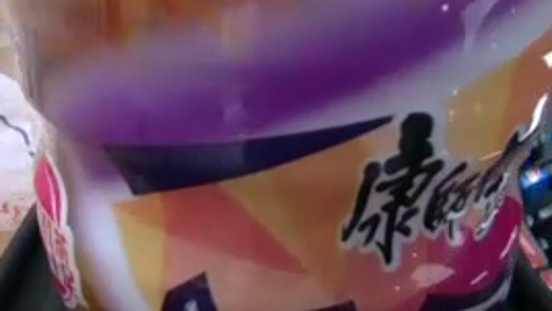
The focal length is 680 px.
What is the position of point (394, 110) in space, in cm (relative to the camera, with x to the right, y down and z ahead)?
(1.0, -0.4, 6.3)

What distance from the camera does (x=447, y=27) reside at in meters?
0.061

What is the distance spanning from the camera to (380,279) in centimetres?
7.0

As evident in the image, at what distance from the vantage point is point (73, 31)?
0.061 metres

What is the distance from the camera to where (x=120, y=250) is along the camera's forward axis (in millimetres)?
70

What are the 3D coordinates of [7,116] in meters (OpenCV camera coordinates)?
(-0.096, -0.014, 0.229)

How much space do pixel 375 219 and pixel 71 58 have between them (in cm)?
3.4

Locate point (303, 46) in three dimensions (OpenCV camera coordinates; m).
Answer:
(0.002, -0.009, 0.058)

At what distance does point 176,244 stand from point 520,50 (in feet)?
0.124

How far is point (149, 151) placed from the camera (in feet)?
0.208

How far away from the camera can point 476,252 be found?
0.075m

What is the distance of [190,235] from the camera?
66 millimetres

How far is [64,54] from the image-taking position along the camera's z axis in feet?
0.206

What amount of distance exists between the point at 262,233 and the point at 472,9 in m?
0.028

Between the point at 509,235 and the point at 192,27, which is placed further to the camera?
the point at 509,235

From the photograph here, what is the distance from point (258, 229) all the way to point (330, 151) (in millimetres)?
10

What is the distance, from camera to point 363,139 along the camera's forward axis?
63mm

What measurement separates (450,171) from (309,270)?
0.66 inches
